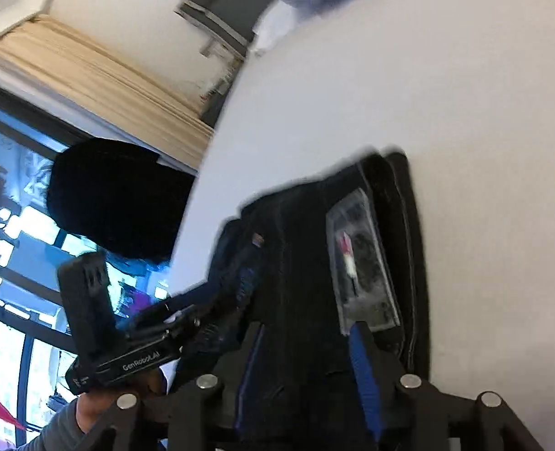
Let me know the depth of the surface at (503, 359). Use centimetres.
About 11.2 centimetres from the camera.
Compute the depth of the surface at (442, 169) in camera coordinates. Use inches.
Depth: 8.3 inches.
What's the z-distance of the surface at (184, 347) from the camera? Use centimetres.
The surface at (184, 347) sits about 16.6 centimetres away.
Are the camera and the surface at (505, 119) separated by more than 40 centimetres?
No
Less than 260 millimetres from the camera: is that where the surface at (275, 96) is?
No
